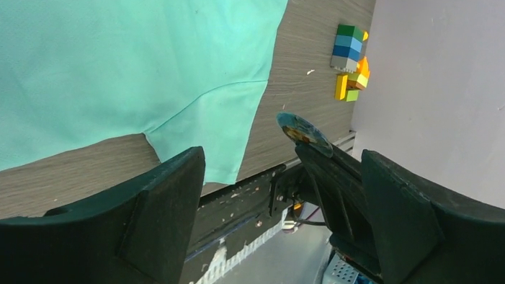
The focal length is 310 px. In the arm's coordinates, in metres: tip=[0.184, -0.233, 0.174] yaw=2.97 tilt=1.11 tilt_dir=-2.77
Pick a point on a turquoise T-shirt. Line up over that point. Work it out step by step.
Turquoise T-shirt: pixel (128, 27)
Going straight down, the gripper lands at: (94, 101)
Gap right in the picture ≈ 0.036 m
Gap up in the picture ≈ 0.048 m
Picture right, in the arm's axes = (cos(yaw), sin(yaw)) = (cos(2.97), sin(2.97)) = (-0.985, 0.171)
Picture up, in the arm's axes = (-sin(yaw), cos(yaw)) = (-0.171, -0.985)
Move = gap right · picture right + gap up · picture up = 0.036 · (-0.985, 0.171) + 0.048 · (-0.171, -0.985) = (-0.044, -0.041) m
Target = tip + move = (0.184, -0.233) + (-0.044, -0.041) = (0.140, -0.274) m
Length of the move = √((-0.044)² + (-0.041)²) = 0.060 m
Lined up before moving (within 0.02 m)? 0.060 ≥ 0.02, so no
